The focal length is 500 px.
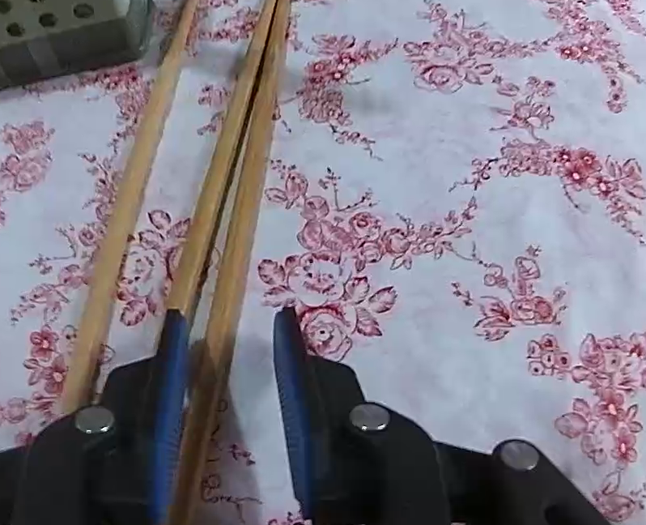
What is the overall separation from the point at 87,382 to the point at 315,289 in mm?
70

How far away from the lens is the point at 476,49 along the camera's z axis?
0.654 ft

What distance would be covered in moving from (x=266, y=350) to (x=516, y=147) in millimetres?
114

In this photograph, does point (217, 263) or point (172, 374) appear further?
point (217, 263)

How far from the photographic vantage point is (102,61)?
199mm

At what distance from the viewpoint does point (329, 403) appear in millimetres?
91

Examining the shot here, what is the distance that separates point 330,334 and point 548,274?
7.0 cm

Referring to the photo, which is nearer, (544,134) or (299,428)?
(299,428)

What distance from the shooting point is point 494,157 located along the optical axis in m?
0.168

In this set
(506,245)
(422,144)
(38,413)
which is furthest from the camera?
(422,144)

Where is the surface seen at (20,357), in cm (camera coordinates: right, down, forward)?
(-9.1, 3.2, 13.1)

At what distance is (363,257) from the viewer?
0.489ft

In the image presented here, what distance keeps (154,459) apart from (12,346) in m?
0.091

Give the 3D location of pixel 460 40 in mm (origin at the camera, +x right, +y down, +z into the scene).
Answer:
(65, -96, 202)

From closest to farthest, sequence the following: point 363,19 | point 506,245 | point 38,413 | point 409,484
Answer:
point 409,484, point 38,413, point 506,245, point 363,19

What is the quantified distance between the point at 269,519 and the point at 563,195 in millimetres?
136

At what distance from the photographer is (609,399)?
0.123m

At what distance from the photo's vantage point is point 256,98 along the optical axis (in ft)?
0.602

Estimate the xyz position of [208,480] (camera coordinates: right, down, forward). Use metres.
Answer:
(-0.027, 0.056, 0.117)

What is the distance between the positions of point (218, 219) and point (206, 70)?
8.0 centimetres

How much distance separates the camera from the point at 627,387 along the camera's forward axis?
124 millimetres

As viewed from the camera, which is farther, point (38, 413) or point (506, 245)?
point (506, 245)

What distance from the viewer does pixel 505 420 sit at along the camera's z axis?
123mm
